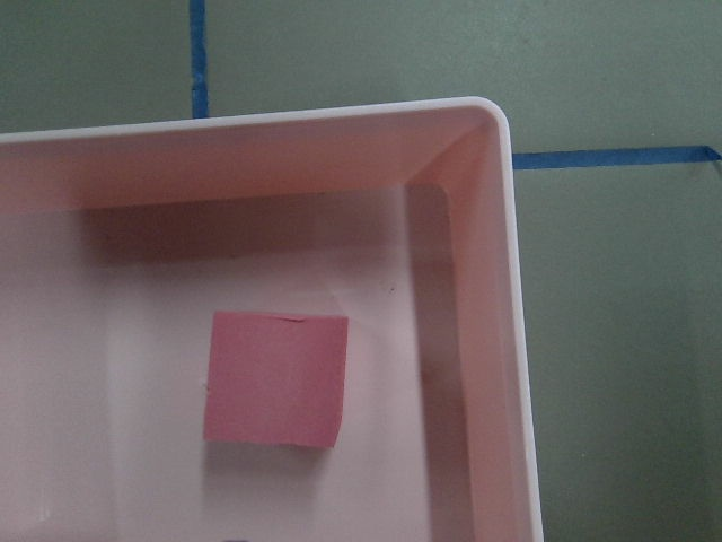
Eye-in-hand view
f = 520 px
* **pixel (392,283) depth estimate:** 31 cm
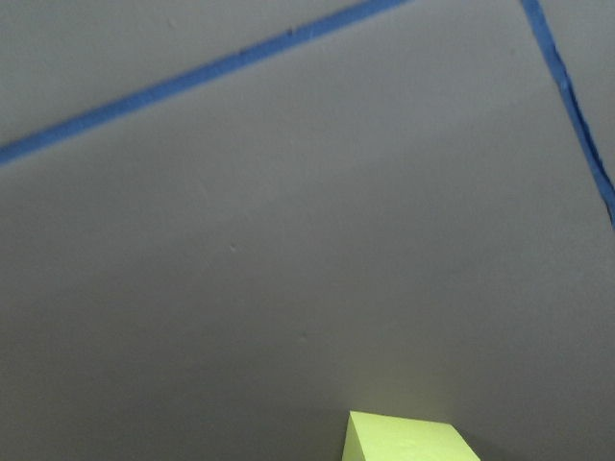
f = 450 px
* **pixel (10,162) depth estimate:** 25 cm
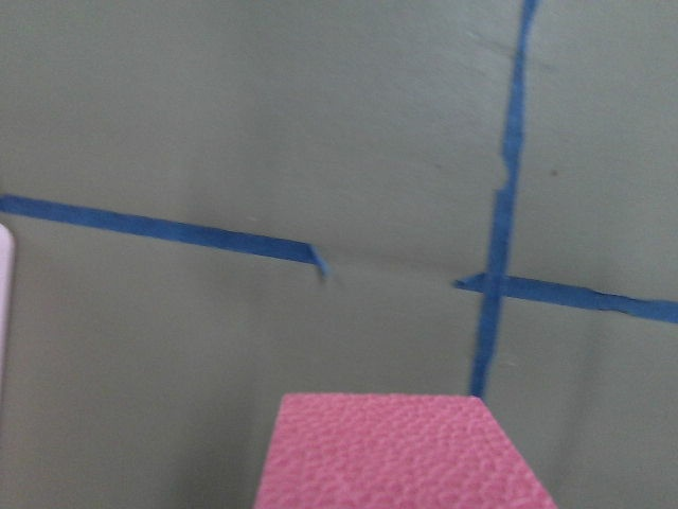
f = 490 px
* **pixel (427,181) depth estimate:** 24 cm
